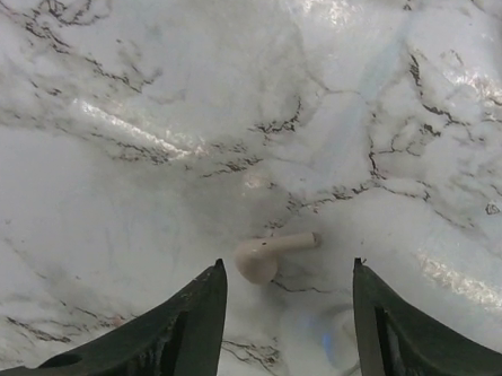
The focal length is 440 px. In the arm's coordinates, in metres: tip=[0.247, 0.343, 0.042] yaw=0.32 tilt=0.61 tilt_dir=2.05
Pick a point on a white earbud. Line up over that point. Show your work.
White earbud: pixel (256, 255)
Where the gripper would land: (298, 249)
Error right in the image ≈ -0.017 m
Error up in the image ≈ -0.003 m
Image right, in the arm's axes = (cos(yaw), sin(yaw)) = (cos(0.32), sin(0.32)) = (0.949, 0.315)
Image up, in the arm's axes = (-sin(yaw), cos(yaw)) = (-0.315, 0.949)
Move = error right × image right + error up × image up = -0.017 × (0.949, 0.315) + (-0.003) × (-0.315, 0.949) = (-0.015, -0.008) m
Target = tip + move = (0.247, 0.343) + (-0.015, -0.008) = (0.232, 0.335) m
Length of the move = √((-0.015)² + (-0.008)²) = 0.017 m
Lined up already (within 0.02 m)? 0.017 < 0.02, so yes
